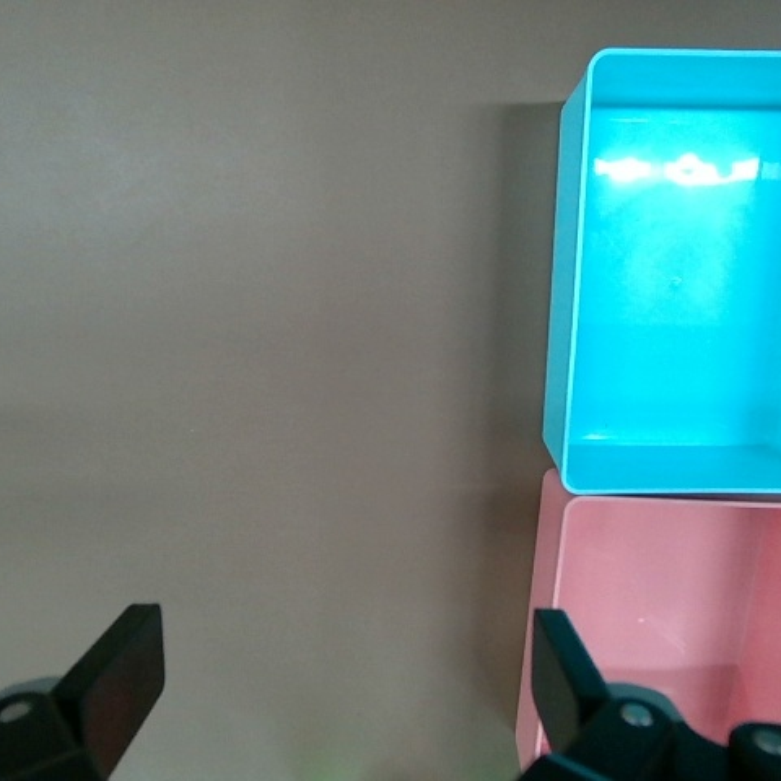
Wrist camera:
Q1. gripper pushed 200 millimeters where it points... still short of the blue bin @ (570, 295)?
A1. Yes.

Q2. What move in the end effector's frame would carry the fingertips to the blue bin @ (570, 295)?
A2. Shift 5.7 inches to the right, 3.8 inches up and 12.6 inches forward.

